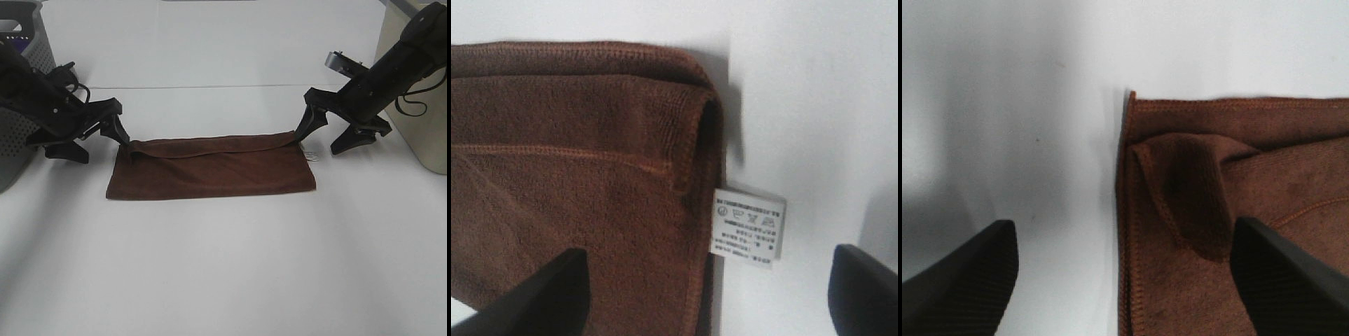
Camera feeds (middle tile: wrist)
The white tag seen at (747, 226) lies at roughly 5.4 in from the camera.
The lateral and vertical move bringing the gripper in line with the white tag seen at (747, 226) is 0.6 in to the right and 0.2 in up.
